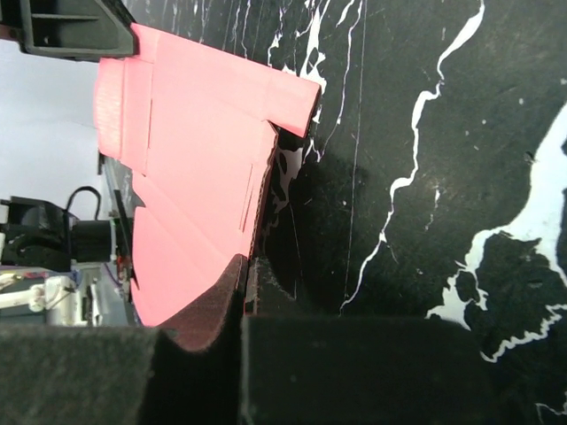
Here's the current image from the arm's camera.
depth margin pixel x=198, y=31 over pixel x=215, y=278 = 55 mm.
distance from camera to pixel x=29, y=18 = 256 mm.
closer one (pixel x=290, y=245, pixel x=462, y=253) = Pixel x=462, y=253.
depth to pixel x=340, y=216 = 135 mm.
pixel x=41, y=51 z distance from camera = 265 mm.
